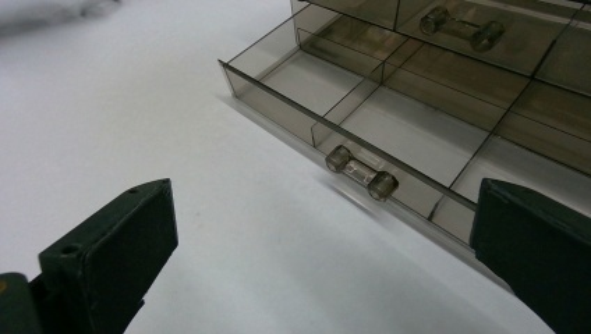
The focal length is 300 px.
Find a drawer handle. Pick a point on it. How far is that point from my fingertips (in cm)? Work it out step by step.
Where the fingertips would meet: at (318, 184), depth ≈ 11.2 cm
Drawer handle: at (381, 183), depth ≈ 13.4 cm
Forward = object depth - fingertip depth = 13.4 - 11.2 = 2.2 cm
Right of the fingertips ≈ 2.9 cm
Down from the fingertips ≈ 0.1 cm
Distance = √(forward² + right² + down²) = √(2.2² + 2.9² + 0.1²) = 3.6 cm
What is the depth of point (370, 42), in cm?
18.5
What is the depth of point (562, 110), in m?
0.134
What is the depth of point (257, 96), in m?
0.183
